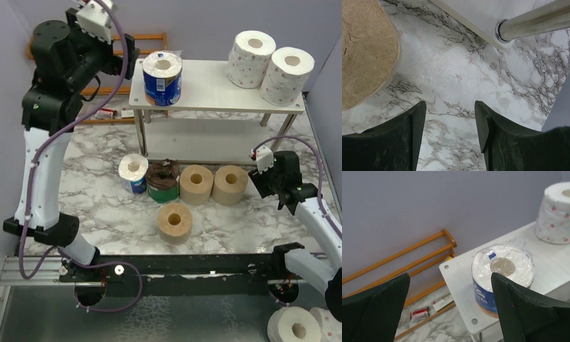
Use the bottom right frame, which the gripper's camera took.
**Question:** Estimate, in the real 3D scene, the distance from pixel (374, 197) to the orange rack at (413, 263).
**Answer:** 230 mm.

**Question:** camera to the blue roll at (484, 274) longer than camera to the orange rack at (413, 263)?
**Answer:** Nope.

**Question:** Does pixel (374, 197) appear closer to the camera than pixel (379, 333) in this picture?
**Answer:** Nope.

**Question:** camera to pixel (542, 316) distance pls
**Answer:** 62 mm.

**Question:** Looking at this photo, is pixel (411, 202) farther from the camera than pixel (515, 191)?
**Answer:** Nope.

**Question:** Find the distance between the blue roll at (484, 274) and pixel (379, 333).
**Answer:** 172 mm.

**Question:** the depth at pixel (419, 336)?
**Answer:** 609 mm.

